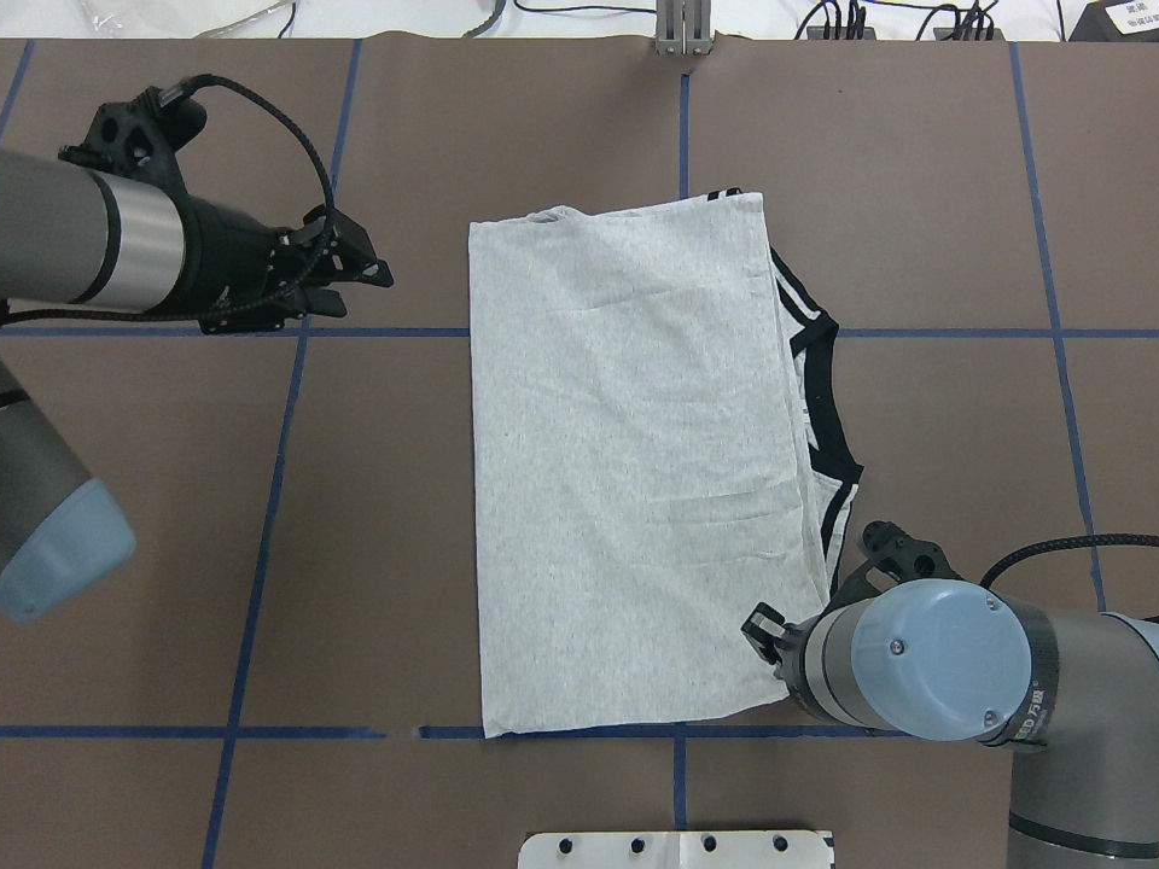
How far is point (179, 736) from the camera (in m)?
0.752
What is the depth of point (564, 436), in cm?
85.3
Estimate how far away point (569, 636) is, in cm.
77.9
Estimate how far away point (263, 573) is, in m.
0.800
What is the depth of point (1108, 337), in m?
0.901
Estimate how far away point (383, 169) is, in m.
0.962
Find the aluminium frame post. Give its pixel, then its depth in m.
(681, 27), 0.993 m
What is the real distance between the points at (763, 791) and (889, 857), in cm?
11.9
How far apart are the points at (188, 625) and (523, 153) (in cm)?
60.2
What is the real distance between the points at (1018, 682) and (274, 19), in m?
1.294
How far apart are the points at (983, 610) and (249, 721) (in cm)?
66.8
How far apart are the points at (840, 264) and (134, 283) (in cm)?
66.7
